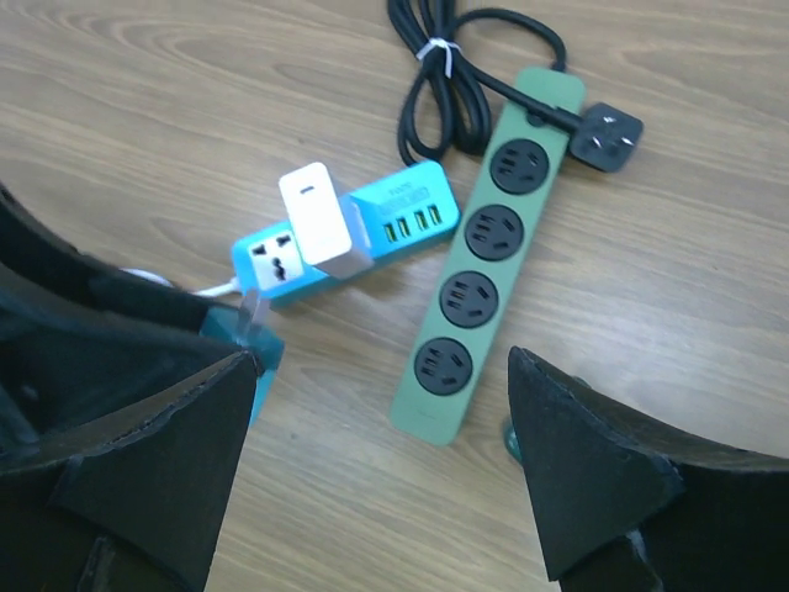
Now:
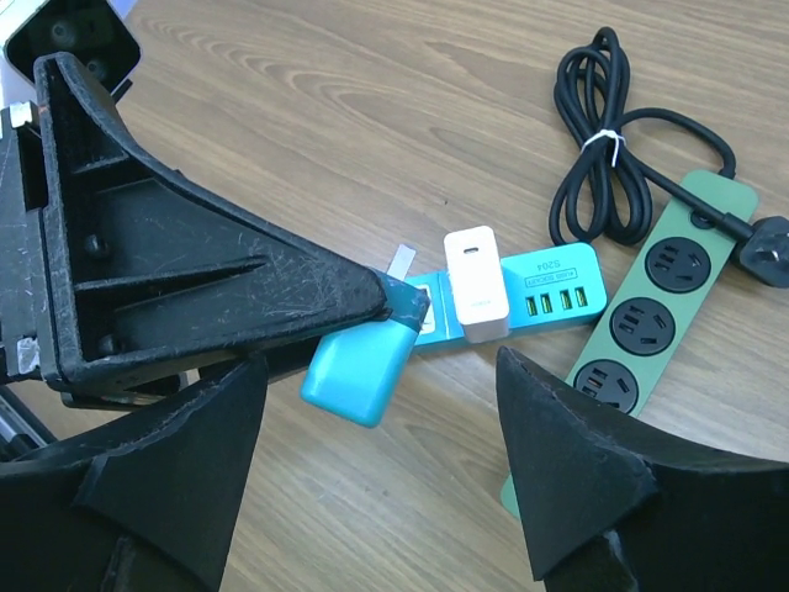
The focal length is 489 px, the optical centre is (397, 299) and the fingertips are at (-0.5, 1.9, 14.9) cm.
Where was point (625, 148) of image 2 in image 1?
[460, 55]
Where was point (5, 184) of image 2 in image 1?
out of view
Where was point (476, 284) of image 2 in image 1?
[319, 222]
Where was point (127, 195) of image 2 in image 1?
out of view
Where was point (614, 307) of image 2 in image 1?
[467, 219]
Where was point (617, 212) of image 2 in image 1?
[463, 122]
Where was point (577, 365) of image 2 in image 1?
[441, 281]
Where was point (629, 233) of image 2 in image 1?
[473, 143]
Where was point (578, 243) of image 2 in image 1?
[426, 161]
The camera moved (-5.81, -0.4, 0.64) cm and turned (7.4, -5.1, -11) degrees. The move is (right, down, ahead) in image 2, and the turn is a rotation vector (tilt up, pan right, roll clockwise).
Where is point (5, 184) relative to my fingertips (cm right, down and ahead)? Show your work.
Same point in image 1: out of view, so can't triangulate
Depth by eye ~ 13.9 cm
Right of the camera ~ -11.3 cm
Down from the camera ~ -3.3 cm
Offset = (right, down, depth) - fingertips = (-11.3, -3.3, 13.9) - (-0.5, 1.9, 14.9) = (-10.8, -5.2, -1.0) cm
If I closed now, would that point be between the fingertips? no
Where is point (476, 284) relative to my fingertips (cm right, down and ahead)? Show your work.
Same point in image 1: (319, 222)
Lens distortion: small
Without the rotation = (319, 222) rotated by (-7.4, 5.1, 11) degrees = (373, 277)
Shift in x = 373 - 476 = -103 px
Pixels from centre = 373 - 397 = -24 px
Depth = (focal length * move right - pixels from centre * move ahead) / shift = (489 * (-5.81) - (-24) * 0.64) / (-103) = (-2841.09 - (-15.36)) / (-103) = -2825.73 / (-103) = 27.4 cm
Right of the camera = (x - centre x) * depth / focal length = (476 - 397) * 27.4 / 489 = 4.4 cm
Down from the camera = (y - centre y) * depth / focal length = (284 - 299) * 27.4 / 489 = -0.8 cm
Offset = (right, down, depth) - fingertips = (4.4, -0.8, 27.4) - (-0.5, 1.9, 14.9) = (4.9, -2.7, 12.5) cm
If I closed now, would that point be between the fingertips? no
